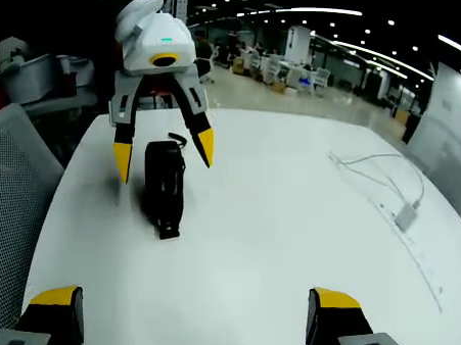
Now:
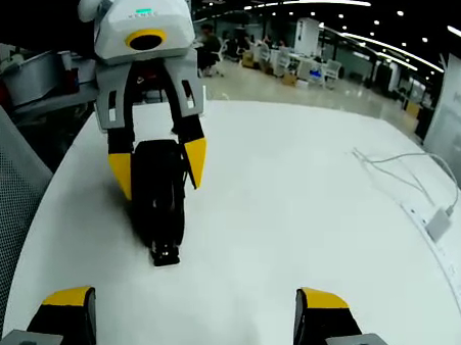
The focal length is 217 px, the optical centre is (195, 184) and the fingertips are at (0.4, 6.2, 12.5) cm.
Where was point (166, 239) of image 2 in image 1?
[169, 219]
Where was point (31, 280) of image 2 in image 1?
[47, 263]
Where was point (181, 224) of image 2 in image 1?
[181, 207]
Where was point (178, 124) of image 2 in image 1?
[189, 119]
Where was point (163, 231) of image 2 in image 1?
[166, 212]
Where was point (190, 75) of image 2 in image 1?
[194, 84]
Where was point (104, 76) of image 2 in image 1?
[120, 82]
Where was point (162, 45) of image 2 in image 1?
[175, 63]
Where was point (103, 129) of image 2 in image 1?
[113, 122]
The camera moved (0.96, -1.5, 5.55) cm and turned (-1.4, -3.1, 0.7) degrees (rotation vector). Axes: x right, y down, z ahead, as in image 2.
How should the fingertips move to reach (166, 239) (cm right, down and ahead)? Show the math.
In image 1: (169, 219)
Lens distortion: too large to triangulate
Estimated depth ≈ 19.1 cm
Right of the camera ≈ -2.6 cm
Down from the camera ≈ 5.1 cm
Offset = (right, down, depth) - fingertips = (-2.6, 5.1, 19.1) - (0.4, 6.2, 12.5) = (-3.0, -1.1, 6.6) cm
Between the fingers? no
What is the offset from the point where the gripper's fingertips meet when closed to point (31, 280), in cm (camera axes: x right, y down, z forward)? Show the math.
In image 1: (47, 263)
Lens distortion: too large to triangulate
Estimated depth ≈ 15.8 cm
Right of the camera ≈ -16.8 cm
Down from the camera ≈ 9.8 cm
Offset = (right, down, depth) - fingertips = (-16.8, 9.8, 15.8) - (0.4, 6.2, 12.5) = (-17.2, 3.6, 3.3) cm
Between the fingers? no
